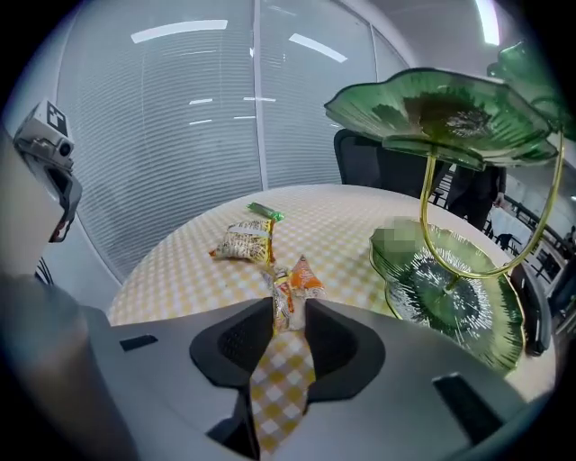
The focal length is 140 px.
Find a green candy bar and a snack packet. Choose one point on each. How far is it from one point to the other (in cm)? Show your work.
Green candy bar: at (258, 209), depth ≈ 34.5 cm
Snack packet: at (247, 239), depth ≈ 19.5 cm
Difference across the image ≈ 7.1 cm
Depth difference = 34.5 - 19.5 = 15.0 cm
Total distance = sqrt(difference across the image^2 + depth difference^2) = sqrt(7.1^2 + 15.0^2) = 16.6 cm
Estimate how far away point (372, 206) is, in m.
0.371
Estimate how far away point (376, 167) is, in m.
0.522
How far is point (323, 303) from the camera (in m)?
0.095
